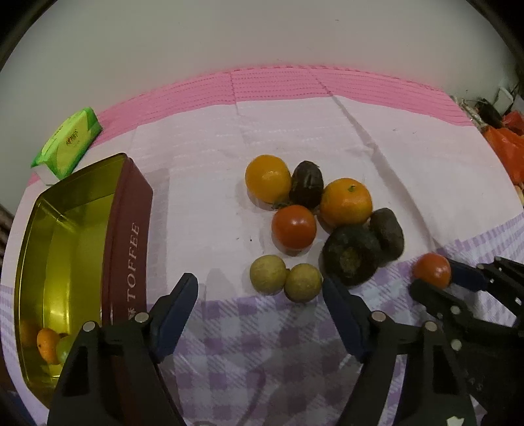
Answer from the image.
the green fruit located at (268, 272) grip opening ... 2.3 cm.
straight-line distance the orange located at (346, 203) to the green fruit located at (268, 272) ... 7.1 cm.
